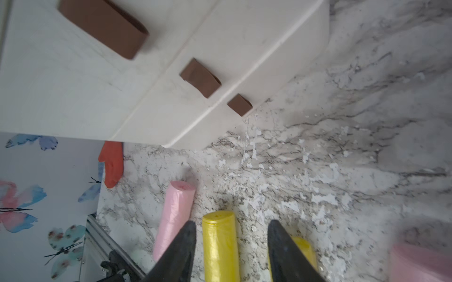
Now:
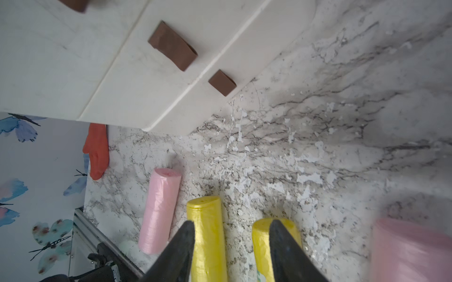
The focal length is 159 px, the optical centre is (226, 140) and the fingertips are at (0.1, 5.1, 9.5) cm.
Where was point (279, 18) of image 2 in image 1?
[296, 48]
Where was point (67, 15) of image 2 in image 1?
[118, 61]
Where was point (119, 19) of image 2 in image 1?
[158, 60]
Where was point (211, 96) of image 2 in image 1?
[228, 116]
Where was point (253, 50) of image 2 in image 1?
[270, 76]
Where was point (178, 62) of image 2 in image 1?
[203, 91]
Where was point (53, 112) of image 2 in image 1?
[90, 134]
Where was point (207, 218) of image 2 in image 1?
[223, 234]
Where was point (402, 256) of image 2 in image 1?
out of view
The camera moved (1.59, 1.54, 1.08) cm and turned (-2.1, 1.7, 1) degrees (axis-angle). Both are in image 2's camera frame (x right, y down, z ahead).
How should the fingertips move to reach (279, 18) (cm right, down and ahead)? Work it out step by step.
In image 1: (296, 48)
Lens distortion: small
Corrected for the turn = (296, 48) rotated by (2.1, -1.7, -1) degrees = (290, 40)
Disparity in y = 40 - 18 = 22 px
Pixels from centre = 40 - 140 = -100 px
Depth = (focal length * move down - pixels from centre * move ahead) / disparity = (159 * 1.54 - (-100) * 1.08) / 22 = (244.86 - (-108)) / 22 = 352.86 / 22 = 16.0 cm
Right of the camera: about 5.3 cm
Down from the camera: about -11.5 cm
Offset = (right, down, depth) - fingertips = (5.3, -11.5, 16.0) - (0.1, 5.1, 9.5) = (5.2, -16.6, 6.5) cm
Would closing now pinch that exact spot? no
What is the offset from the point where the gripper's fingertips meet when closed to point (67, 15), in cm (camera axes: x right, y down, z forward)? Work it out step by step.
In image 1: (118, 61)
Lens distortion: small
Corrected for the turn = (118, 61) rotated by (2.1, -1.7, -1) degrees = (107, 54)
Disparity in x = 107 - 67 = 40 px
Pixels from centre = 107 - 226 = -119 px
Depth = (focal length * move right - pixels from centre * move ahead) / disparity = (159 * 1.59 - (-119) * 1.08) / 40 = (252.81 - (-128.52)) / 40 = 381.33 / 40 = 9.5 cm
Right of the camera: about -9.5 cm
Down from the camera: about -7.0 cm
Offset = (right, down, depth) - fingertips = (-9.5, -7.0, 9.5) - (0.1, 5.1, 9.5) = (-9.6, -12.1, 0.0) cm
Would closing now pinch that exact spot? no
